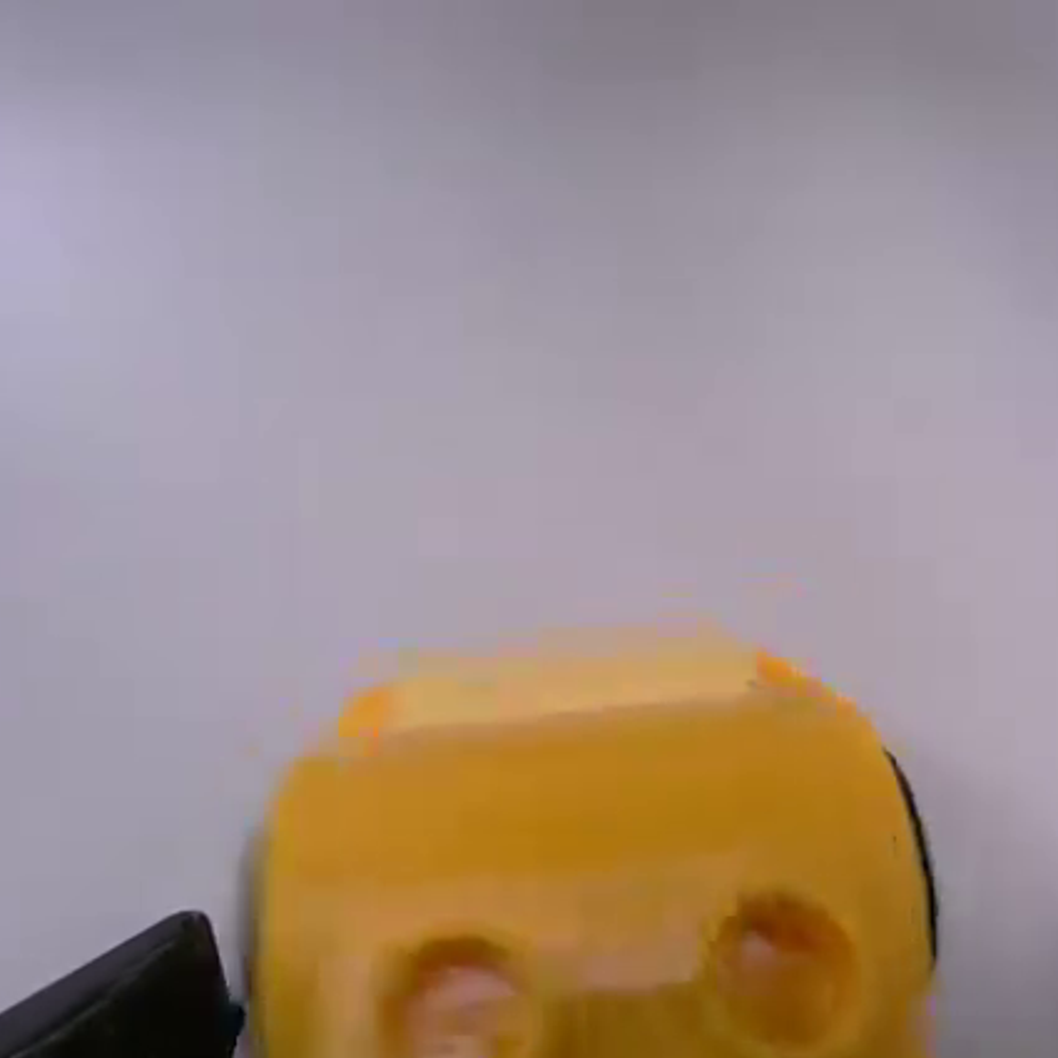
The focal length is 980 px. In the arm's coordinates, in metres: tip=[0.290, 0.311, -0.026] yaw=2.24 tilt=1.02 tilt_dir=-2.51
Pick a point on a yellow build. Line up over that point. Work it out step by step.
Yellow build: pixel (593, 909)
Spot straight below the gripper: (667, 966)
Offset right in the picture ≈ -0.007 m
Offset up in the picture ≈ -0.001 m
Picture right, in the arm's axes = (cos(yaw), sin(yaw)) = (cos(2.24), sin(2.24)) = (-0.620, 0.784)
Picture up, in the arm's axes = (-sin(yaw), cos(yaw)) = (-0.784, -0.620)
Move = offset right × picture right + offset up × picture up = -0.007 × (-0.620, 0.784) + (-0.001) × (-0.784, -0.620) = (0.005, -0.005) m
Target = tip + move = (0.290, 0.311) + (0.005, -0.005) = (0.295, 0.306) m
Length of the move = √(0.005² + (-0.005)²) = 0.007 m
Lined up to begin with (within 0.02 m)? 0.007 < 0.02, so yes
